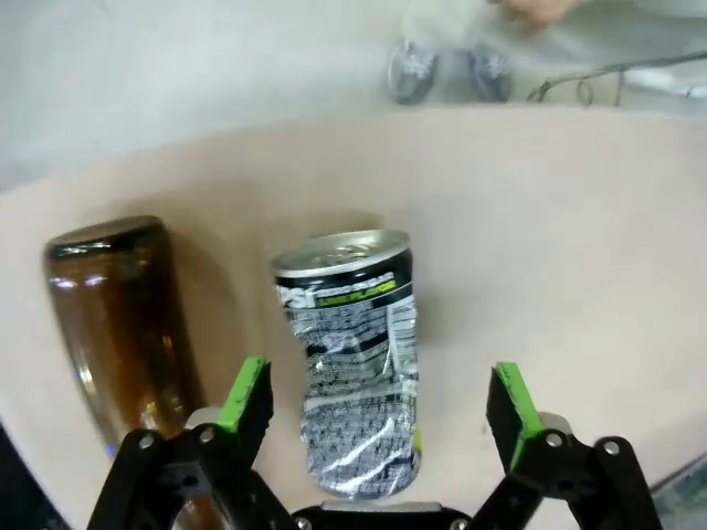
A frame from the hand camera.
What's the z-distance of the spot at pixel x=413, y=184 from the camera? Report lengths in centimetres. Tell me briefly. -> Depth: 16.2 centimetres.
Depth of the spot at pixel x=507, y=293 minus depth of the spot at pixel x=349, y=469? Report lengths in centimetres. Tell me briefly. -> Close to 4.8 centimetres.
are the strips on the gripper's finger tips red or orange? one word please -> green
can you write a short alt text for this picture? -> a robot gripper reaches toward a crumpled drink can lying beside a brown bottle on a pale surface.
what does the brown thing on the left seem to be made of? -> it looks like it's made of brown glass.
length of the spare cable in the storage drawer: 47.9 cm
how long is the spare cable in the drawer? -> 47.9 cm
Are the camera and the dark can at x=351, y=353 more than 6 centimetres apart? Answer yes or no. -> Yes.
